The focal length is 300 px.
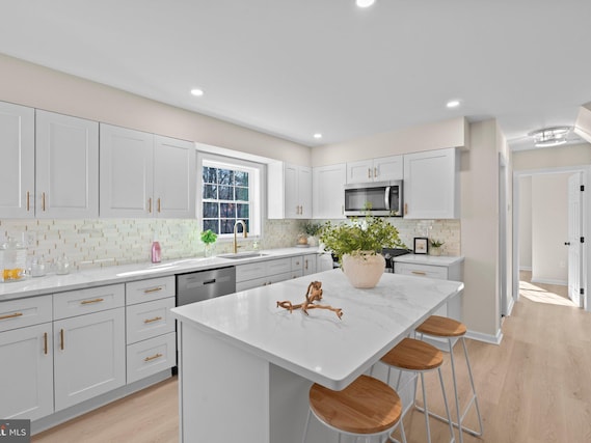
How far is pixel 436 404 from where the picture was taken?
90.4 inches

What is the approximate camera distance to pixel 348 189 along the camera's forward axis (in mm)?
4325

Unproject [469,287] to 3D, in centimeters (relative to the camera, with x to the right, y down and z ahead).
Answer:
(207, 79, 360)

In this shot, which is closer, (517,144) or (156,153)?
(156,153)

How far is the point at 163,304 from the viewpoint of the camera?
8.40ft

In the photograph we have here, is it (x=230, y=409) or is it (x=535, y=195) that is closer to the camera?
(x=230, y=409)

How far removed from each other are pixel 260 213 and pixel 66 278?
8.36 ft

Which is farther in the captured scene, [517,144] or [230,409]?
[517,144]

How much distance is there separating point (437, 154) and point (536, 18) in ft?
6.27

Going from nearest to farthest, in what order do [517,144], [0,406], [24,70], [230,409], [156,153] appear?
1. [230,409]
2. [0,406]
3. [24,70]
4. [156,153]
5. [517,144]

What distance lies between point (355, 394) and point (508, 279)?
14.3 ft

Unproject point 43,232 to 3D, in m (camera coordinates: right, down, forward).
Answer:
(-2.03, 0.09, 2.39)

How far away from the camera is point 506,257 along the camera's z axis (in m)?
4.20

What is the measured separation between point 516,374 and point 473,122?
8.82ft

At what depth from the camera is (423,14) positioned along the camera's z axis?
170 cm

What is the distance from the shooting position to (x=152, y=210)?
2818mm

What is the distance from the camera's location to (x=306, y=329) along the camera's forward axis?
1182 millimetres

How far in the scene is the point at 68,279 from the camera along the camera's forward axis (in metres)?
2.17

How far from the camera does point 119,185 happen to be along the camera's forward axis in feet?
8.53

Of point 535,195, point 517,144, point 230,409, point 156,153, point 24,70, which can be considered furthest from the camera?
point 535,195

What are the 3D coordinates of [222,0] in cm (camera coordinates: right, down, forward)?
(-38, -116, 158)

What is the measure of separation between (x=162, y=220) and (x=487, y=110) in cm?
363

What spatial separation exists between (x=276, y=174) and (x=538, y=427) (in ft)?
12.0
